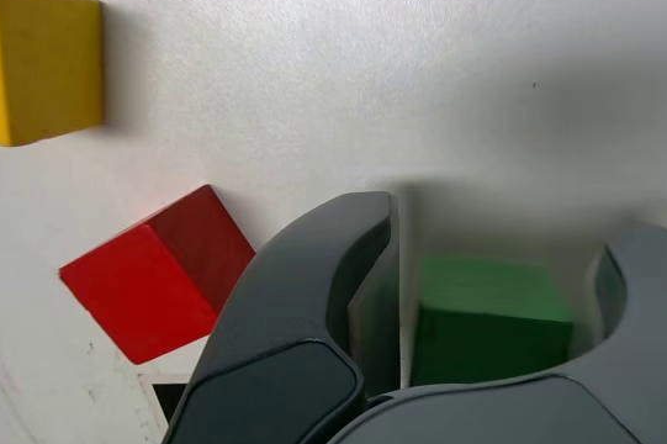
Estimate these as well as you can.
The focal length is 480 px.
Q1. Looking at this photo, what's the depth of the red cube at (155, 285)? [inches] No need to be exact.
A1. approximately 6 in

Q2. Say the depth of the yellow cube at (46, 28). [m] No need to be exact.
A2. approximately 0.14 m

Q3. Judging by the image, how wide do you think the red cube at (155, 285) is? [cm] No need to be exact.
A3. approximately 6 cm

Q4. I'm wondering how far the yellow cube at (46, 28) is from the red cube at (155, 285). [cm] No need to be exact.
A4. approximately 8 cm

